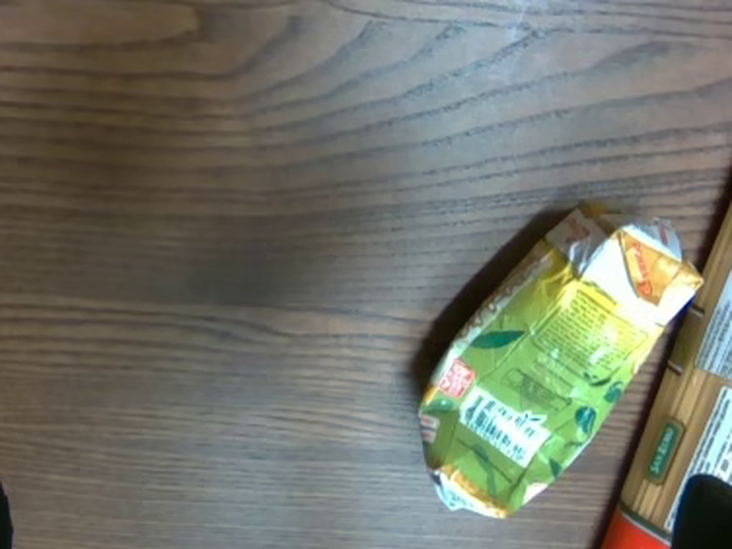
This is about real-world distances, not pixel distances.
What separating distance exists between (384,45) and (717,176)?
15.4cm

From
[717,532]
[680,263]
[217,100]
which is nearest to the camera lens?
[717,532]

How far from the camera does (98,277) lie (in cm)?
27.6

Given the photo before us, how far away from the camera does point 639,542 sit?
30.6 cm

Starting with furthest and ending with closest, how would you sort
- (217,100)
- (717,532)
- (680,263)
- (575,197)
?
(575,197) > (217,100) > (680,263) > (717,532)

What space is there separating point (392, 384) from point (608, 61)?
16.7 cm

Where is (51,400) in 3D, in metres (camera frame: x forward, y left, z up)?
(0.293, 0.151, -0.060)

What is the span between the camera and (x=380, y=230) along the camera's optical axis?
0.278m

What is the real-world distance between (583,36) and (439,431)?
0.563ft

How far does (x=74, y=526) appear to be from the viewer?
316 mm

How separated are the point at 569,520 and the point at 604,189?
0.173m

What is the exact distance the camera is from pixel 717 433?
280 millimetres

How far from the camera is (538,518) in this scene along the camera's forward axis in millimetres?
330

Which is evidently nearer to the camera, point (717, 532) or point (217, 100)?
point (717, 532)

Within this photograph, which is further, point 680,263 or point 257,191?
point 257,191

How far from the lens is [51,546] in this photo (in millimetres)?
319

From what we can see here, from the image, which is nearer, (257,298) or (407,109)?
(407,109)

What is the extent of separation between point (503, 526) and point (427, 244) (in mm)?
159

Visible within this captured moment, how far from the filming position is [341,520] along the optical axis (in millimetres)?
324

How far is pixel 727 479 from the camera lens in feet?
0.929

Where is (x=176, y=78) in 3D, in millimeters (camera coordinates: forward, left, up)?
(253, 77, 79)

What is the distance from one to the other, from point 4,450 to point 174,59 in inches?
8.15

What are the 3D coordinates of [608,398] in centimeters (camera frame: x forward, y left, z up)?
(25.7, -9.6, -5.0)
